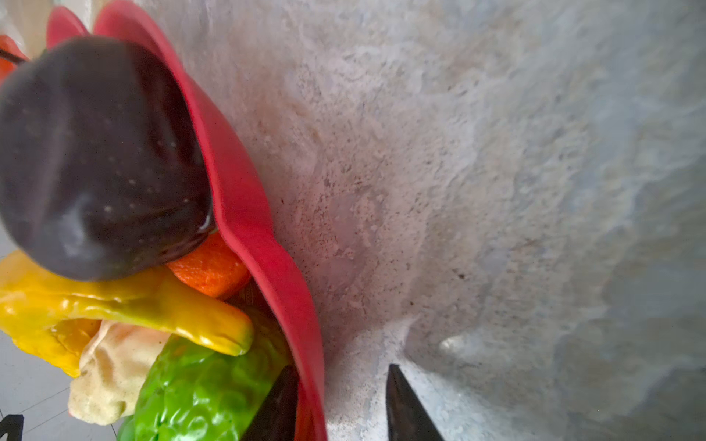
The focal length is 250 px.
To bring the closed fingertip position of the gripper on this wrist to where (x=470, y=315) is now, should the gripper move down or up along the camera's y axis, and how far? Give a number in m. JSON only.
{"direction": "up", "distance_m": 0.025}

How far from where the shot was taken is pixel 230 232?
60 mm

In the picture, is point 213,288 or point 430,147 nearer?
point 430,147

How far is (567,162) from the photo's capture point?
2.40 inches

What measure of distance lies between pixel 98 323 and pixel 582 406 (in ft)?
0.71

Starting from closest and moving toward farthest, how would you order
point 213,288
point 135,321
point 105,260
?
point 105,260
point 135,321
point 213,288

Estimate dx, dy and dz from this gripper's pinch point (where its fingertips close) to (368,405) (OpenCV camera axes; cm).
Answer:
(1.3, 2.8, 2.6)

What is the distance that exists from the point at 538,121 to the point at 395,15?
0.05 meters

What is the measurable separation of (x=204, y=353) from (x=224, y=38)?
0.13m

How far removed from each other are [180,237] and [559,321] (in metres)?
0.11

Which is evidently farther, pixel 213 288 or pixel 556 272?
pixel 213 288

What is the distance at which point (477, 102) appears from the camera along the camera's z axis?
0.07 metres

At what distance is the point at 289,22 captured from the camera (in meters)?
0.10

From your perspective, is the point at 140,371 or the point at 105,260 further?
the point at 140,371

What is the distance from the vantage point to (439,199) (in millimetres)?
80

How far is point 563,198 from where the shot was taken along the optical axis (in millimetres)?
63

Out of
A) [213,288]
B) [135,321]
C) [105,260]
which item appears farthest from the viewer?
[213,288]

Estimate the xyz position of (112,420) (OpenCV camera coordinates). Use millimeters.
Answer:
(-124, 94, 133)

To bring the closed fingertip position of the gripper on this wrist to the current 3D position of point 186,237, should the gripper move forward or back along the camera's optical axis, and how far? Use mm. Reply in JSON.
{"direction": "back", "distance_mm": 23}

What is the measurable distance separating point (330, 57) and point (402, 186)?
52 millimetres

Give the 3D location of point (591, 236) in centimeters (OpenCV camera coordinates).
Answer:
(6.2, 0.1, 6.2)

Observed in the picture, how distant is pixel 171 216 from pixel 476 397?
112 millimetres

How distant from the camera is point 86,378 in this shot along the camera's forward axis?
12.7cm

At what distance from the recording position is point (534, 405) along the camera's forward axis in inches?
3.07

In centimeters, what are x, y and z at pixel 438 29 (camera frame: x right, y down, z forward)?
(2.7, -5.4, 7.0)

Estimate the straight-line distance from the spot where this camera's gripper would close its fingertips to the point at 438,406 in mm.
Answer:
40

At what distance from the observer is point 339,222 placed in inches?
4.16
